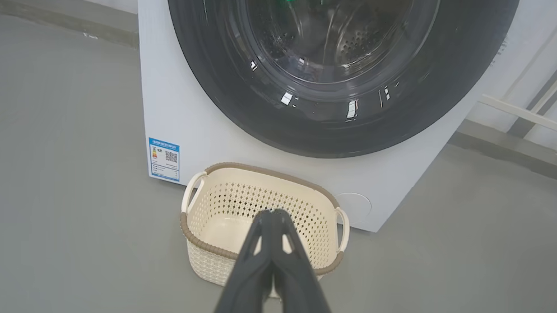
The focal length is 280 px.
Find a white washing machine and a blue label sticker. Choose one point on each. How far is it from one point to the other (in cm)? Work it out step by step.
White washing machine: pixel (318, 71), depth ≈ 49.1 cm
Blue label sticker: pixel (164, 152), depth ≈ 59.3 cm
Offset across the image ≈ 34.6 cm
Depth offset = 59.3 - 49.1 = 10.2 cm
Straight-line distance = √(offset across the image² + depth offset²) = √(34.6² + 10.2²) = 36.1 cm
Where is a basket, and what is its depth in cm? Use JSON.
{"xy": [241, 189], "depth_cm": 60.9}
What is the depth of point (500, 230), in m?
0.87
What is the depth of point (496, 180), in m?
1.15
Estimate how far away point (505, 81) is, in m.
1.24
